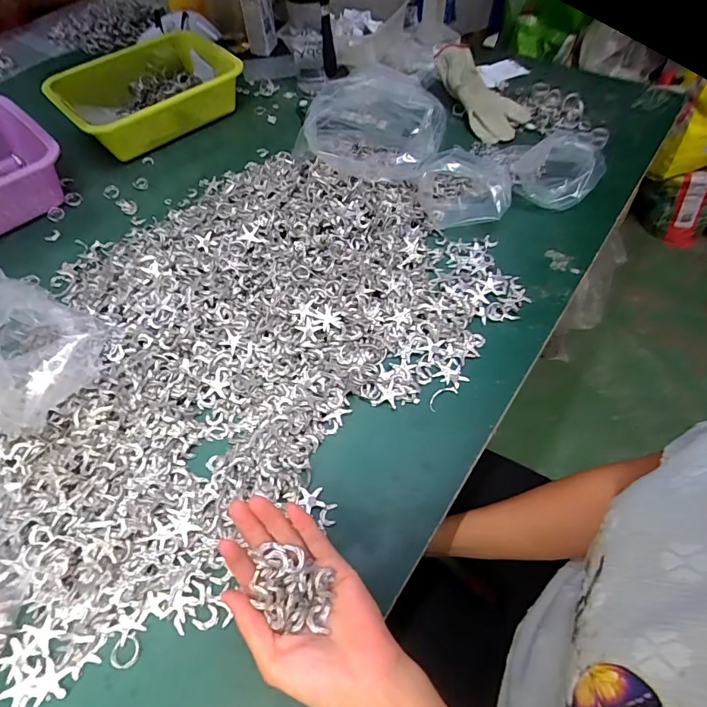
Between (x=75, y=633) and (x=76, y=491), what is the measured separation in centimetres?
11.0

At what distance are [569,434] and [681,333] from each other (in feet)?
1.631

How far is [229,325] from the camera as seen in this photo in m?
0.474

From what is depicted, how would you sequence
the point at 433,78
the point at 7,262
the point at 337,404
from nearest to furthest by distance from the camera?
the point at 337,404 < the point at 7,262 < the point at 433,78

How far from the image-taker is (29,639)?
0.339 meters

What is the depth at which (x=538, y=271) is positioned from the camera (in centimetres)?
53.5

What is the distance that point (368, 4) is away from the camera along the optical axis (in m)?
0.849

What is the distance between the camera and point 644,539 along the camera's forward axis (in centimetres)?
24.7

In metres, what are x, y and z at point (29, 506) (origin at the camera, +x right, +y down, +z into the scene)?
(-0.278, 0.131, 0.375)

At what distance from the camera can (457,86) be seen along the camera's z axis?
69.6 centimetres

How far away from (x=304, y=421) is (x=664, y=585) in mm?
295

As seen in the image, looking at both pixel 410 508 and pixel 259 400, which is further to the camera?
pixel 259 400

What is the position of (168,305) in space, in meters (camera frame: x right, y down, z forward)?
(-0.201, -0.052, 0.475)

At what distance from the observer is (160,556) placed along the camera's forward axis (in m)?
0.359

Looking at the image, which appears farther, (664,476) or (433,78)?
(433,78)

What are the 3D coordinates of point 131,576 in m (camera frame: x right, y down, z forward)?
(-0.176, 0.177, 0.347)

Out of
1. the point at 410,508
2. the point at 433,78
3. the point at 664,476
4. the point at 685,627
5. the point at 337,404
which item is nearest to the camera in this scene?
the point at 685,627

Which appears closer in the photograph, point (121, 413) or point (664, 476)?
point (664, 476)

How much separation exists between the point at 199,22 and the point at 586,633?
39.95 inches

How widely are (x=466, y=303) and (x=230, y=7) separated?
769 mm

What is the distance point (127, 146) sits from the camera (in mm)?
661

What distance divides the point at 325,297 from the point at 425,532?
10.24 inches

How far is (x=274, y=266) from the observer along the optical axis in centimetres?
50.2
